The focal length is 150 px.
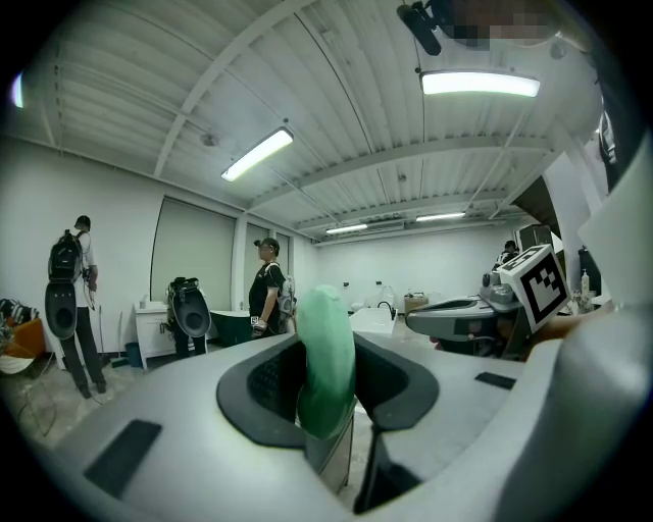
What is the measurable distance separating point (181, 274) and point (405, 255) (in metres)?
5.58

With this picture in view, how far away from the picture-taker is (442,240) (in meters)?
3.96

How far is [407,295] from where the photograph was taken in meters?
4.12

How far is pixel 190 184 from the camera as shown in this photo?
78.85 inches

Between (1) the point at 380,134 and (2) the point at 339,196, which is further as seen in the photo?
(2) the point at 339,196

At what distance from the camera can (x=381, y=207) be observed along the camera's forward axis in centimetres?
346.8

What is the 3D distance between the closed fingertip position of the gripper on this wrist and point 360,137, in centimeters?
223.1

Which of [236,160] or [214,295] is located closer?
[236,160]

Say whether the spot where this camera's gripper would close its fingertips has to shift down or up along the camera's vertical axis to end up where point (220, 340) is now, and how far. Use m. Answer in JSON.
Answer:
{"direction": "down", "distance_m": 1.523}

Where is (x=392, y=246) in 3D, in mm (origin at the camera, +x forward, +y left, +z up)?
(4688, -2182, 389)

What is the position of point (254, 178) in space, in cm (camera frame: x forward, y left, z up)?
(238.9, 122.2, 139.6)

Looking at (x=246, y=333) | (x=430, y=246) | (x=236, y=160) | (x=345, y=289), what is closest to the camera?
(x=236, y=160)

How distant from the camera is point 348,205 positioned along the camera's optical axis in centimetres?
350.2

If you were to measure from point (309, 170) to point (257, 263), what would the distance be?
2524 millimetres

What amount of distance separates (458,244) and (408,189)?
2.67m

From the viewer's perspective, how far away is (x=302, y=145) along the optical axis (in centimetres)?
175.1

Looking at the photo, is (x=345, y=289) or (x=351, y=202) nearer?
(x=351, y=202)

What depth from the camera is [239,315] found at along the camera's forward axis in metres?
2.38

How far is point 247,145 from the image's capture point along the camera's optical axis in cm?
163.1

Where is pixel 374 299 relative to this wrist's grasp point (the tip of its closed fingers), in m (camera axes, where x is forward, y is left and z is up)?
(4.695, -1.649, -1.292)

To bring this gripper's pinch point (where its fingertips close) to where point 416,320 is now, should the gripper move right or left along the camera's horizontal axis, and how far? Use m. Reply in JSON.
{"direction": "right", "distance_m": 0.106}

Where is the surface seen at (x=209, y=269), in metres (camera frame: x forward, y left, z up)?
(2.609, 2.248, -0.225)

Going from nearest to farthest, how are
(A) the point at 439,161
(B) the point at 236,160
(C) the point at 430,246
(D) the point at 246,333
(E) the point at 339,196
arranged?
(B) the point at 236,160 → (A) the point at 439,161 → (D) the point at 246,333 → (E) the point at 339,196 → (C) the point at 430,246

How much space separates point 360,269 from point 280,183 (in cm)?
370.1

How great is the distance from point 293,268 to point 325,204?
217.7 cm

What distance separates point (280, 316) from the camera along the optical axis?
153.8cm

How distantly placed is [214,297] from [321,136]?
10.845 ft
